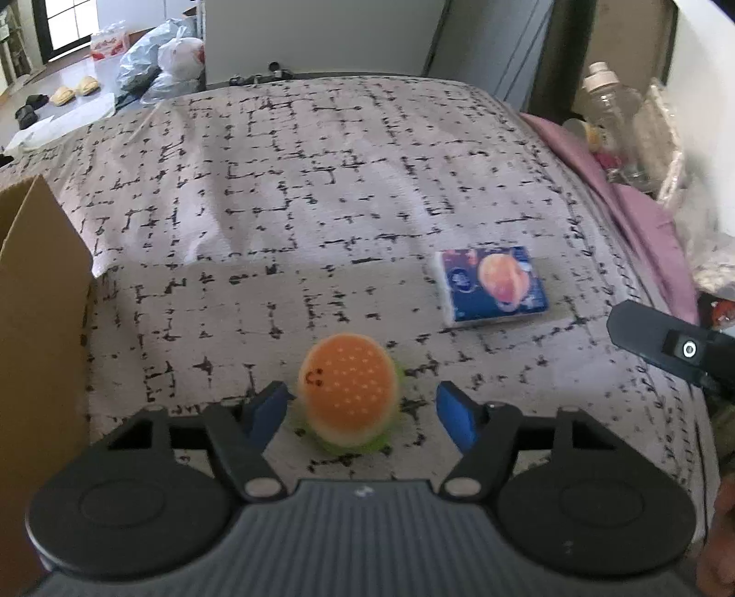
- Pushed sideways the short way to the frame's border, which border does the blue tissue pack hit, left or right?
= right
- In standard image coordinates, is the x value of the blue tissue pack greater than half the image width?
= yes
